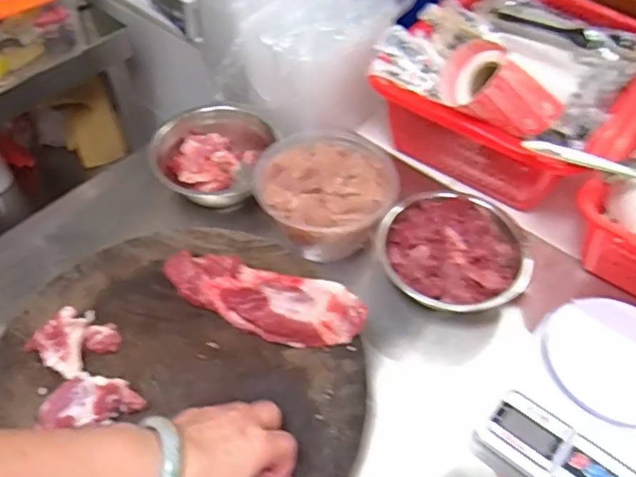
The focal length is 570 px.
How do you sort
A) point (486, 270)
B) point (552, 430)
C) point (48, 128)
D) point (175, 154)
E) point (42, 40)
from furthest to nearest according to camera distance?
point (48, 128) → point (42, 40) → point (175, 154) → point (486, 270) → point (552, 430)

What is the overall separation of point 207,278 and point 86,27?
601 mm

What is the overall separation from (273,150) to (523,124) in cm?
25.3

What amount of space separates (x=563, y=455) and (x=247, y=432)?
27.0cm

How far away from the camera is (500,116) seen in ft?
1.804

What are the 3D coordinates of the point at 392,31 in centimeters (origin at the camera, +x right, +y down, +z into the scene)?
(8.4, -23.3, 64.3)

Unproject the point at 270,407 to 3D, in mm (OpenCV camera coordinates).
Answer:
(-36, 130, 440)

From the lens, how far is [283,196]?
22.66 inches

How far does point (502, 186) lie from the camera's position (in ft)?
2.116

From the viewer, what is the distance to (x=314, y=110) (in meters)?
0.637

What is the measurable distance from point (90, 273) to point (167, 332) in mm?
107

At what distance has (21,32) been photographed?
77.7cm

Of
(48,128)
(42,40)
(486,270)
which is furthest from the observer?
(48,128)

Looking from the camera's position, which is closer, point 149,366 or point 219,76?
point 149,366

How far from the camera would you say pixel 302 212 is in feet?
1.871

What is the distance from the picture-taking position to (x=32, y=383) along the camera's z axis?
0.490 m

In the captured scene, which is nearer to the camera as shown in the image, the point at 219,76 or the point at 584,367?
the point at 584,367

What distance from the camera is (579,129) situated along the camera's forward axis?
58.4 cm

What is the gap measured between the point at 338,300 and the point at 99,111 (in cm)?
78.2

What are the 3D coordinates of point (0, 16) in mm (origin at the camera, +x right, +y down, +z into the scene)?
(-407, -284, 732)

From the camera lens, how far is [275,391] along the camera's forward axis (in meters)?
0.482

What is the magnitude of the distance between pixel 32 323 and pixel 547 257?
1.725 feet
